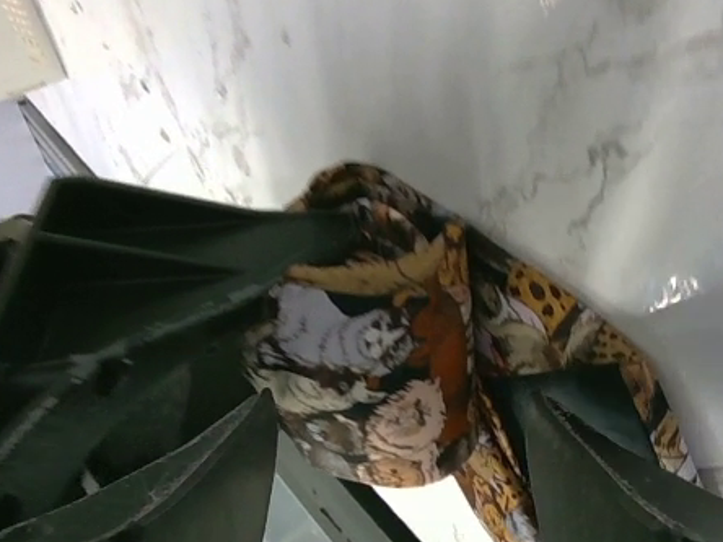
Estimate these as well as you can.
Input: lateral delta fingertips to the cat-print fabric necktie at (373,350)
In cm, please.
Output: 0.6 cm left
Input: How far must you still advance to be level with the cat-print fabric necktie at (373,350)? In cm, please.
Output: around 1.2 cm
